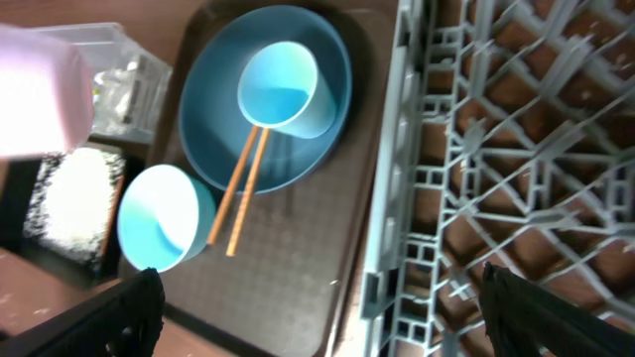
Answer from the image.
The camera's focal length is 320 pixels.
pixel <204, 122> depth value: 38.2 cm
pixel <354, 236> camera distance: 31.2 cm
pixel <15, 206> depth (from camera): 52.4 cm
farther from lens, pixel <354, 206> or pixel <81, 335>: pixel <354, 206>
pixel <596, 233>-pixel <368, 90> closer to camera: pixel <596, 233>
